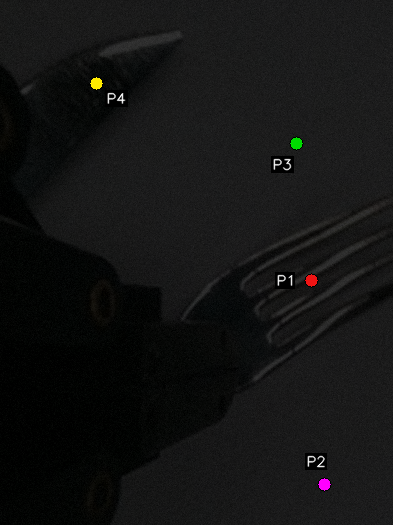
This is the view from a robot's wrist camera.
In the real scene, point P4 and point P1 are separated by 58 millimeters, point to point.
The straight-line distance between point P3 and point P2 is 76 millimeters.
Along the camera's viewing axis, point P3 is 121 millimeters out.
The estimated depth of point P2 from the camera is 122 millimeters.
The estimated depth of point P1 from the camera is 122 millimeters.
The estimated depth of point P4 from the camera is 106 millimeters.
